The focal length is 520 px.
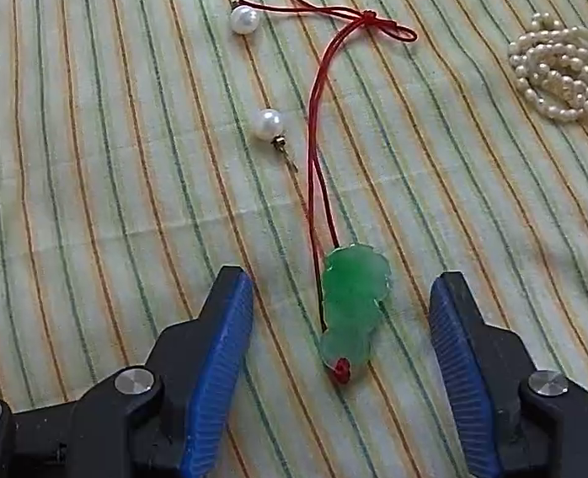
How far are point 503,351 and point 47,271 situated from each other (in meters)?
0.11

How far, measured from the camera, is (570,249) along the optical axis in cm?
13.1

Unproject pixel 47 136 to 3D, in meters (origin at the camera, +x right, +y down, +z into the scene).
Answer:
(-0.071, -0.027, 0.135)

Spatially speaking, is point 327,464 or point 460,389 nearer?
point 460,389

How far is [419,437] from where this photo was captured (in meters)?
0.12

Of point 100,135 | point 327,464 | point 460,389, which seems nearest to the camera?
point 460,389

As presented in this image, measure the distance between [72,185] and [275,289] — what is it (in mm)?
61

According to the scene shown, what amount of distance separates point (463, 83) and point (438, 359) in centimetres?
8.2

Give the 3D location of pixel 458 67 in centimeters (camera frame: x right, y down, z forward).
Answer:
(5.0, -5.2, 14.6)

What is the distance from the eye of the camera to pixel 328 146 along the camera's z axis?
0.451 ft

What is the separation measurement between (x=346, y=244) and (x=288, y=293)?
0.02 m

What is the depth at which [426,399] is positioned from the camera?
120mm

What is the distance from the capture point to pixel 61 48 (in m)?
0.14

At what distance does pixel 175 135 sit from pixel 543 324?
0.11 metres

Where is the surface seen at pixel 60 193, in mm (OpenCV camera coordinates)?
(-64, -10, 131)

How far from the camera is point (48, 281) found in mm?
124

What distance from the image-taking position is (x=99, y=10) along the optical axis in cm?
14.9

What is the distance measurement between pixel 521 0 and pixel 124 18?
5.39 inches

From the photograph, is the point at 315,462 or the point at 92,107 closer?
the point at 315,462

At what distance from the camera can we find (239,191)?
13.3 centimetres

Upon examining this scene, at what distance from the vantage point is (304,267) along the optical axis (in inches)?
5.05

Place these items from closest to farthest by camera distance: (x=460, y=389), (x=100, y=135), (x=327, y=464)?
(x=460, y=389), (x=327, y=464), (x=100, y=135)
